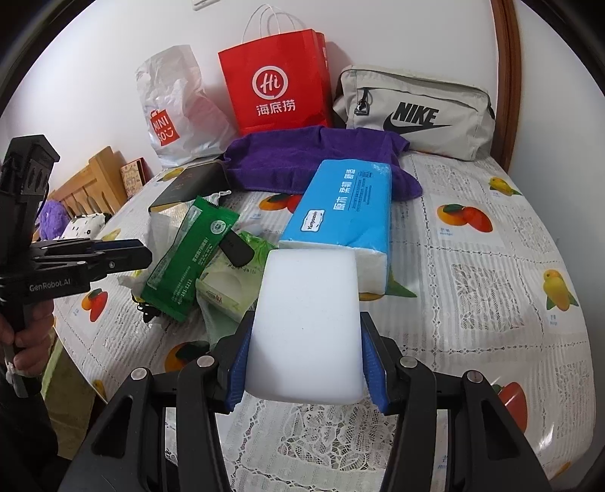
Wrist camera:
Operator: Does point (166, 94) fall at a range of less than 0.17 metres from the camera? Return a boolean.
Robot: false
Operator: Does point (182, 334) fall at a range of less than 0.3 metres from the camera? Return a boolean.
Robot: true
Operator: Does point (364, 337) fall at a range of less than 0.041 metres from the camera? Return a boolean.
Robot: false
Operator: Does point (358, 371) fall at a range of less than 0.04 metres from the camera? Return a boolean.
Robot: false
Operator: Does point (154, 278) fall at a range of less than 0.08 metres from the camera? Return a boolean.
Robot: false
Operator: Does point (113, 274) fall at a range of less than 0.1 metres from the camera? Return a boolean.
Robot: false
